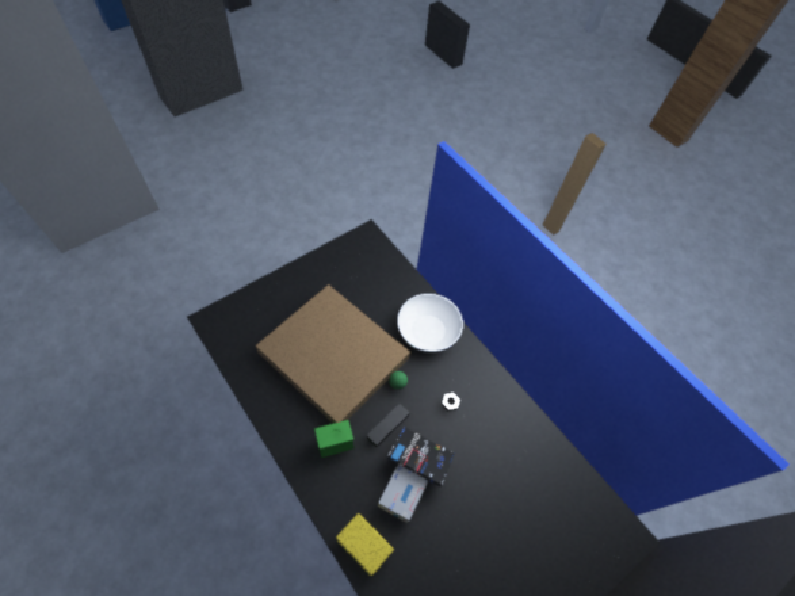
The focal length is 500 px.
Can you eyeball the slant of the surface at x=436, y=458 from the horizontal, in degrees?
33°
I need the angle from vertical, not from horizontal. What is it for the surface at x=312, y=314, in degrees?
90°
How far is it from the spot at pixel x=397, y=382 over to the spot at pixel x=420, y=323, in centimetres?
17.7 centimeters
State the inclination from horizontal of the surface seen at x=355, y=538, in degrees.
0°
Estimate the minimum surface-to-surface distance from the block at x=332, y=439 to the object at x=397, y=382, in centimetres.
12.8 centimeters
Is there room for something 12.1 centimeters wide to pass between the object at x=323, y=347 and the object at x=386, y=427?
No
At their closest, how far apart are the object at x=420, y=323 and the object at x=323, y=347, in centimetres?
1.4 centimeters
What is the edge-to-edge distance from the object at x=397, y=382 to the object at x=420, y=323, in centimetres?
6.2 centimeters
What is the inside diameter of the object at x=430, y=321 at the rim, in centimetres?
14.3 centimeters
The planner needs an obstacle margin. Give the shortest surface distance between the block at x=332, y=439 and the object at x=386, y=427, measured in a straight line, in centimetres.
3.1 centimeters
